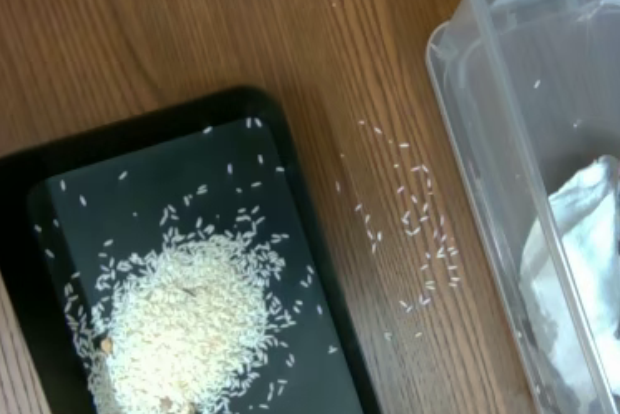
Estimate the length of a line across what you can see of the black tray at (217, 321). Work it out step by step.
True span ≈ 19.3 cm
Edges: (40, 380), (337, 283)
Span in the image = sqrt((337 - 40)^2 + (380 - 283)^2) = 312 px
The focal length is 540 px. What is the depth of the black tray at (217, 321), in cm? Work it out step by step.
Depth = focal length * true span / span in the image = 540 * 19.3 / 312 = 33.4 cm
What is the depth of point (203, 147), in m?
0.357
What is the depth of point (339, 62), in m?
0.369
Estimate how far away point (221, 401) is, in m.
0.363
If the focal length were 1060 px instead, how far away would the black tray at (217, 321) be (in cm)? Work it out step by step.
Depth = focal length * true span / span in the image = 1060 * 19.3 / 312 = 65.6 cm
